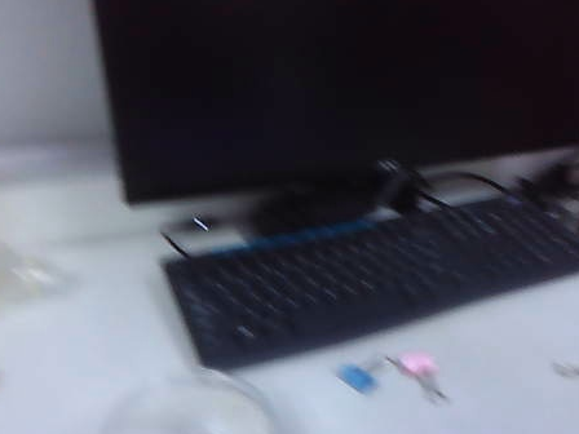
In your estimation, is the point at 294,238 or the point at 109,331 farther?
the point at 294,238

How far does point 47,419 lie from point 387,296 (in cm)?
29.4

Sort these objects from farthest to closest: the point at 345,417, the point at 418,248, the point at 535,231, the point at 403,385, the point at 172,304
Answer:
1. the point at 535,231
2. the point at 418,248
3. the point at 172,304
4. the point at 403,385
5. the point at 345,417

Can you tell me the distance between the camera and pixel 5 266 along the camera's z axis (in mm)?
529

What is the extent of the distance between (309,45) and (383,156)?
149 mm

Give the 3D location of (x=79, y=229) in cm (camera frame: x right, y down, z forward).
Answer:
(-22.6, 1.4, 64.0)

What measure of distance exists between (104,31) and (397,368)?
0.358 m

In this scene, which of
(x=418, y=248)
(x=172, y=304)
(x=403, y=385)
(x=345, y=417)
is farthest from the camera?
(x=418, y=248)

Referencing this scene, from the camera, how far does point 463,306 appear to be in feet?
1.822

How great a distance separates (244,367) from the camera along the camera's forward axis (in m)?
0.478

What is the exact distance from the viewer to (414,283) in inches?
21.59

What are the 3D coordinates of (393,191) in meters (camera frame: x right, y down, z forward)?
(0.128, -0.031, 0.721)

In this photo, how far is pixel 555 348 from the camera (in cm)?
50.6

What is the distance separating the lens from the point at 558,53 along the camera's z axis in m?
0.636

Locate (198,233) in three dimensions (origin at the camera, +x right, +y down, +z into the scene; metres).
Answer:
(-0.103, 0.018, 0.666)

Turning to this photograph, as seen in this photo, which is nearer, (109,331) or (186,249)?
(109,331)

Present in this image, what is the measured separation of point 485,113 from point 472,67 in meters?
0.057

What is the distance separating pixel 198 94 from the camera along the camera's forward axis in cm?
52.2

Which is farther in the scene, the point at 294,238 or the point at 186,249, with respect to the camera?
the point at 186,249

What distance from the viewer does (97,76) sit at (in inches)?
23.71

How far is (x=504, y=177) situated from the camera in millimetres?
837

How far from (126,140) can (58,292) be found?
0.166m

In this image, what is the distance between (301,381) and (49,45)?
0.391m
